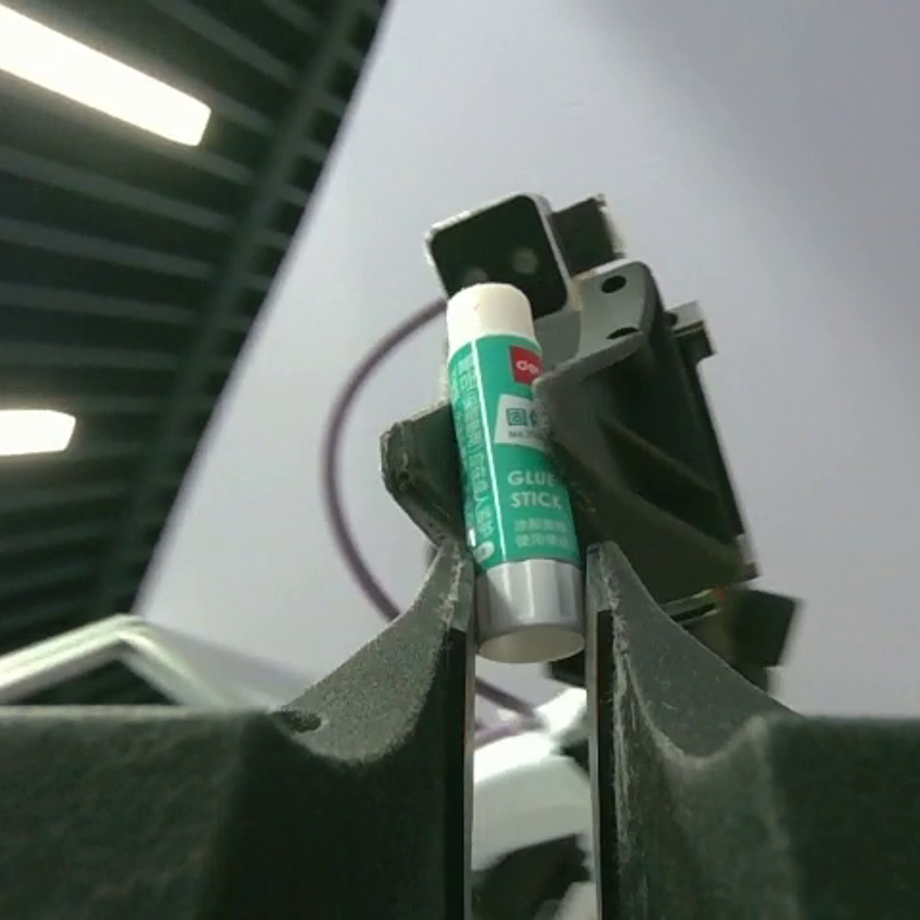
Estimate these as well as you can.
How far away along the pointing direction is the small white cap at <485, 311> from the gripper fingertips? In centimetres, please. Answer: 5.6 centimetres
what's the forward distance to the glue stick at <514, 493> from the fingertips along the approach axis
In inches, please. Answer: 0.6 inches
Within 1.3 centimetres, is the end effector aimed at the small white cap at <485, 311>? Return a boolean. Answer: False
